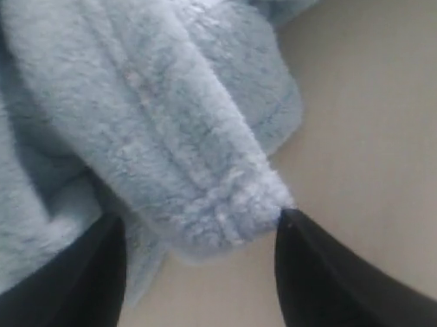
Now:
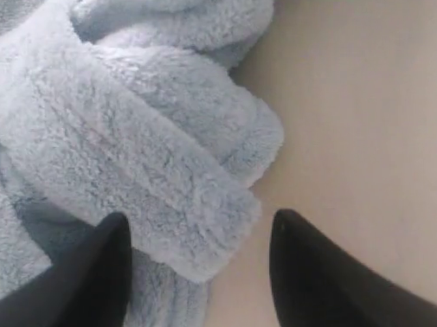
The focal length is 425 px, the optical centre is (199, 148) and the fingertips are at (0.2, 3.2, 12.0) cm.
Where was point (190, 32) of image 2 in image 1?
out of view
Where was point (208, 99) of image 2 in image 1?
[257, 64]
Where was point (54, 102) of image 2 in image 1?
[100, 25]
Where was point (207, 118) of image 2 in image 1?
[250, 83]
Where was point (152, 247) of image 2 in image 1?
[150, 217]
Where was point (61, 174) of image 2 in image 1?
[79, 106]
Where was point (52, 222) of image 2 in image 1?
[41, 150]
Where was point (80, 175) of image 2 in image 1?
[102, 113]
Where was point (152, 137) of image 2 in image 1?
[204, 100]
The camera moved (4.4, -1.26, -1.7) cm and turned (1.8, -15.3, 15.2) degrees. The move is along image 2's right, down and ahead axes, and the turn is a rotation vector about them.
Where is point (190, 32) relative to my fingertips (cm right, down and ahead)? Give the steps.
Same point in image 1: out of view, so can't triangulate
Estimated depth: about 15.3 cm
Right of the camera = (x - centre x) * depth / focal length = (190 - 199) * 15.3 / 425 = -0.3 cm
Down from the camera = (y - centre y) * depth / focal length = (32 - 148) * 15.3 / 425 = -4.2 cm
From the fingertips = (right, down, depth) - fingertips = (-0.3, -4.2, 15.3) - (0.2, 3.2, 12.0) = (-0.5, -7.4, 3.3) cm
Between the fingers? no
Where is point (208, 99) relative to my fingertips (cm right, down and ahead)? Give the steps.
Same point in image 1: (257, 64)
Lens distortion: small
Without the rotation = (257, 64) rotated by (-1.8, 15.3, -15.2) degrees = (353, 44)
Shift in x = 353 - 208 = 145 px
Pixels from centre = 353 - 199 = 154 px
Depth = (focal length * move right - pixels from centre * move ahead) / shift = (425 * 4.4 - 154 * (-1.7)) / 145 = (1870 - (-261.8)) / 145 = 2131.8 / 145 = 14.7 cm
Right of the camera = (x - centre x) * depth / focal length = (208 - 199) * 14.7 / 425 = 0.3 cm
Down from the camera = (y - centre y) * depth / focal length = (99 - 148) * 14.7 / 425 = -1.7 cm
From the fingertips = (right, down, depth) - fingertips = (0.3, -1.7, 14.7) - (0.2, 3.2, 12.0) = (0.1, -4.9, 2.7) cm
Between the fingers? no
